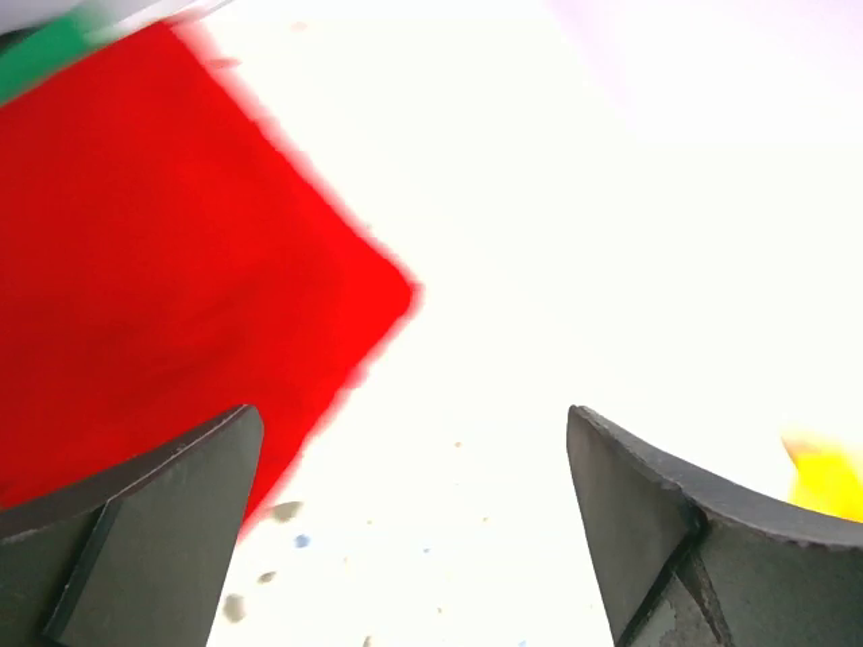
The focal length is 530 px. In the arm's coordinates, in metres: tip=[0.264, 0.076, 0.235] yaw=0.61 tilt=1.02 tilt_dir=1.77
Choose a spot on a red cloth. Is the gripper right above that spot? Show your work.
Red cloth: pixel (184, 283)
Where the gripper would land: (274, 390)
Error right in the image ≈ -0.040 m
Error up in the image ≈ 0.049 m
Image right, in the arm's axes = (cos(yaw), sin(yaw)) = (cos(0.61), sin(0.61)) = (0.820, 0.573)
Image up, in the arm's axes = (-sin(yaw), cos(yaw)) = (-0.573, 0.820)
Move = error right × image right + error up × image up = -0.040 × (0.820, 0.573) + 0.049 × (-0.573, 0.820) = (-0.061, 0.017) m
New position = tip + move = (0.264, 0.076) + (-0.061, 0.017) = (0.203, 0.093) m
Distance to move = √((-0.061)² + 0.017²) = 0.063 m
Lined up (within 0.02 m)? 0.063 ≥ 0.02, so no
